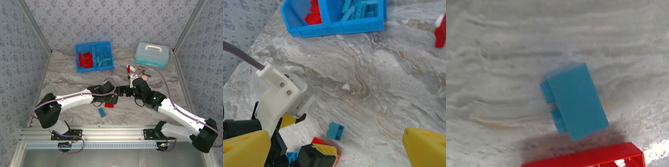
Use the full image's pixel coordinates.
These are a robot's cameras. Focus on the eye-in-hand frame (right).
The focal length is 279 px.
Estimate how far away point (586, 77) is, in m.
0.128
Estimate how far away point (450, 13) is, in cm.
15.1
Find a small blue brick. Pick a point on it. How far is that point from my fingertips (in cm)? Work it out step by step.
Where the fingertips would meet: at (571, 165), depth ≈ 9.3 cm
Small blue brick: at (575, 101), depth ≈ 12.8 cm
Ahead = object depth − fingertip depth = 12.8 − 9.3 = 3.5 cm
Right of the fingertips ≈ 0.2 cm
Down from the fingertips ≈ -1.7 cm
Straight-line distance = √(ahead² + right² + down²) = √(3.5² + 0.2² + (-1.7)²) = 3.9 cm
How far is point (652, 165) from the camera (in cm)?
16.6
